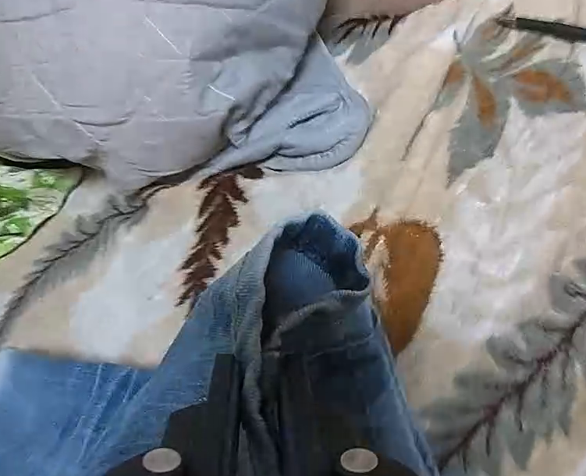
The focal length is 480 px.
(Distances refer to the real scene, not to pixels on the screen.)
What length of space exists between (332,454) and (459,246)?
19.9 cm

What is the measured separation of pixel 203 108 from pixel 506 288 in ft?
0.710

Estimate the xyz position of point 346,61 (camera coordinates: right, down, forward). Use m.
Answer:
(0.045, -0.145, 0.373)

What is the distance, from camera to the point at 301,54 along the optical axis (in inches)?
13.62

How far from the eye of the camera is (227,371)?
10.2 centimetres

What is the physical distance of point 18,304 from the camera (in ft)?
1.250

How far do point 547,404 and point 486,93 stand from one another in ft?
0.675

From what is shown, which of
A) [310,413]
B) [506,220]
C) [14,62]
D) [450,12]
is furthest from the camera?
[450,12]

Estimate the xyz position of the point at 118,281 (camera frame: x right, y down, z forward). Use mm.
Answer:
(-130, 33, 341)

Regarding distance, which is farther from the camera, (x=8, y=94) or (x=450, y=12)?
(x=450, y=12)

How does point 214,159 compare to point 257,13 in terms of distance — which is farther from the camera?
point 214,159

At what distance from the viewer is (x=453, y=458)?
0.667 feet

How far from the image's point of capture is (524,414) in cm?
19.4

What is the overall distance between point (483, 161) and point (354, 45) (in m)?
0.172

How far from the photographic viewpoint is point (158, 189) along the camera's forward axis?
1.180ft

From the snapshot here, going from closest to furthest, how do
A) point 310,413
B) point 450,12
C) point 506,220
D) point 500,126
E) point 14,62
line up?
point 310,413, point 506,220, point 500,126, point 14,62, point 450,12

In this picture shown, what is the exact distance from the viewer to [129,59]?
290 millimetres

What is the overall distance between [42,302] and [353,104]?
0.983 feet

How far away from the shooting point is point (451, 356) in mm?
228

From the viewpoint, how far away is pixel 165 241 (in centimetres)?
34.2

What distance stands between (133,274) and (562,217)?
0.288 metres

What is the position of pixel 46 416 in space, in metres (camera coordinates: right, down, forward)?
(-0.147, 0.109, 0.247)
